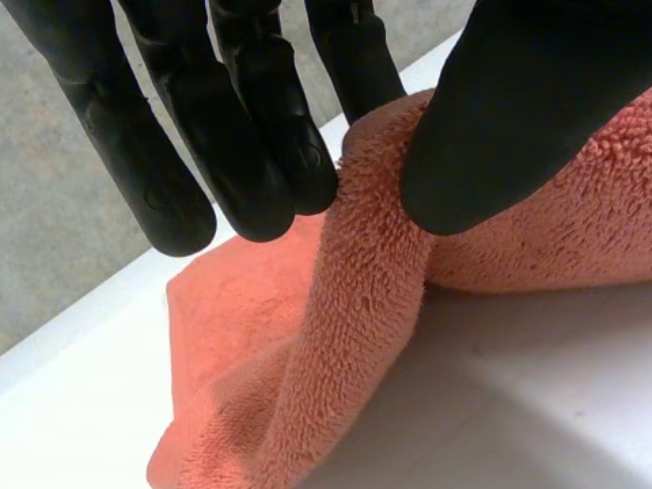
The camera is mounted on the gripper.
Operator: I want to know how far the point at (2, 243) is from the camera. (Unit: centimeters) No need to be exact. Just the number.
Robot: 61
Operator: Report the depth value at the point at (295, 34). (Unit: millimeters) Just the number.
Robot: 669
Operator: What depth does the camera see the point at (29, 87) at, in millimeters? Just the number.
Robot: 582
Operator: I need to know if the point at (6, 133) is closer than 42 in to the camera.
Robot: Yes
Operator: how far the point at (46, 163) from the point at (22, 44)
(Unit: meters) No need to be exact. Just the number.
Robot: 0.13
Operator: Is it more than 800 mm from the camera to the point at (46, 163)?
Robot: No
